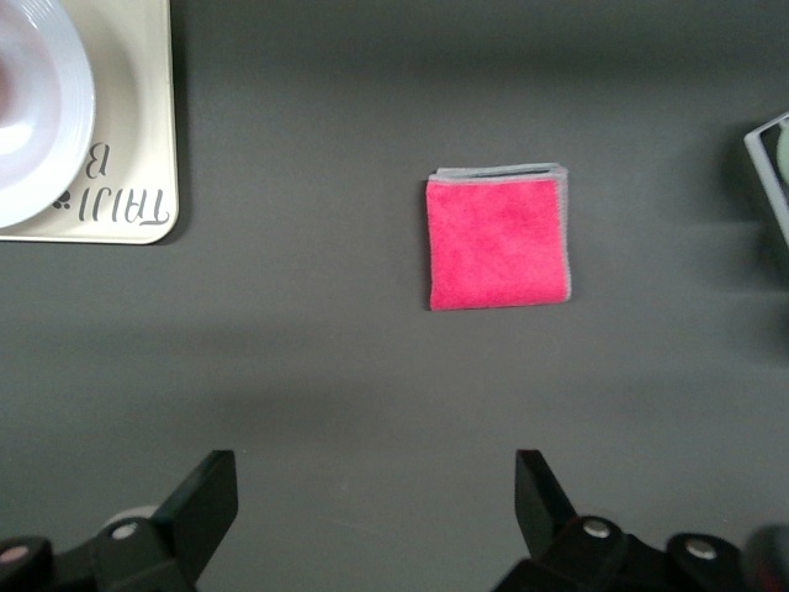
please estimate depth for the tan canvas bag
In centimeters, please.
I can't tell, because I don't see any tan canvas bag.
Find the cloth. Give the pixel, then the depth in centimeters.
(499, 241), 40.9 centimetres
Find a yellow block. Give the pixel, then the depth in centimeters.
I don't see any yellow block in this image.
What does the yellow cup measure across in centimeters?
This image doesn't seem to have a yellow cup in it.
